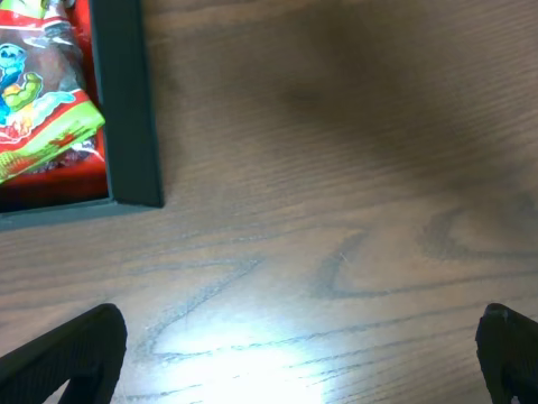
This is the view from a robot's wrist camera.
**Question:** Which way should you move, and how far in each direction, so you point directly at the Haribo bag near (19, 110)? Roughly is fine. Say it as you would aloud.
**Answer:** left one hundred forty-four millimetres / up thirty-six millimetres

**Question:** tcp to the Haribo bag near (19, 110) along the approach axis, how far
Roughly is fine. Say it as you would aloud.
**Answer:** one hundred fifteen millimetres

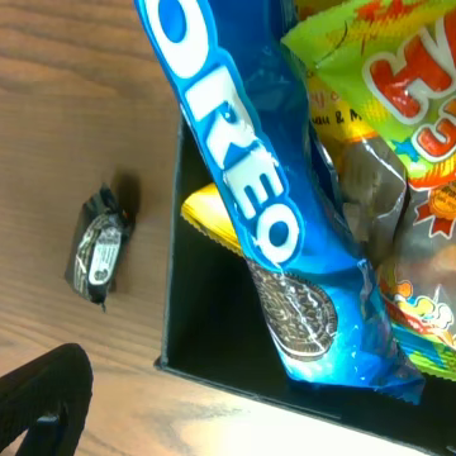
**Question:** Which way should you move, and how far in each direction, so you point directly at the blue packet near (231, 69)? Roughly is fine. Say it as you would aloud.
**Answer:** left sixteen millimetres / up sixty-three millimetres

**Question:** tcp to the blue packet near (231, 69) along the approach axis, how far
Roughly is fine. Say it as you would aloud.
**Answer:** forty-nine millimetres

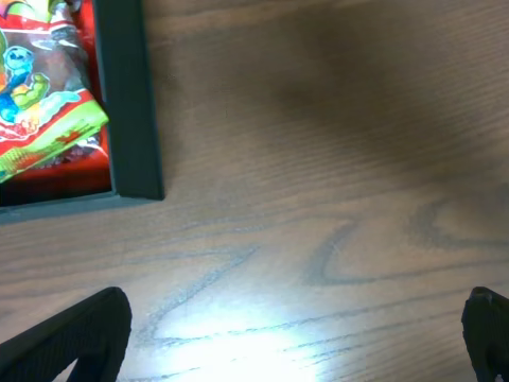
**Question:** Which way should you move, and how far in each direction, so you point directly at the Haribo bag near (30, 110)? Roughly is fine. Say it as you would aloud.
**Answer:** left one hundred forty-five millimetres / up thirty-three millimetres

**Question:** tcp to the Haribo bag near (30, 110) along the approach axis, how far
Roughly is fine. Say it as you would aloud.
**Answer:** one hundred fourteen millimetres

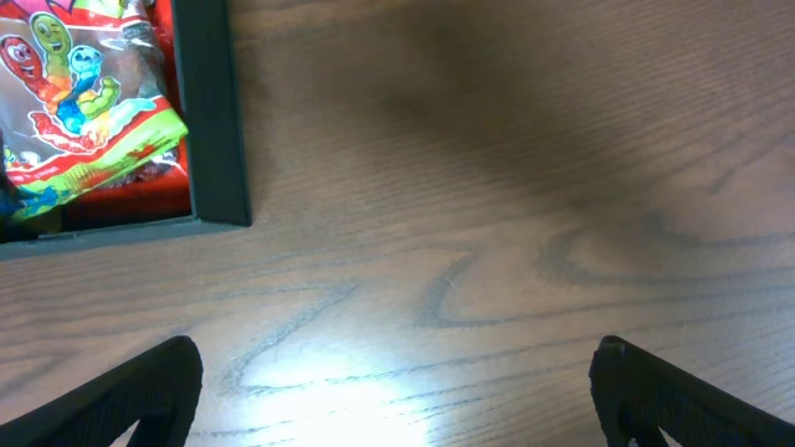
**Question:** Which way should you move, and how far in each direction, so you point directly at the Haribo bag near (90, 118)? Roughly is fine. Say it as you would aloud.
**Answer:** left one hundred forty-three millimetres / up thirty-seven millimetres

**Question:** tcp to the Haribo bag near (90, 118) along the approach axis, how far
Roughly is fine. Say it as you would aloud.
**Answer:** one hundred seventeen millimetres

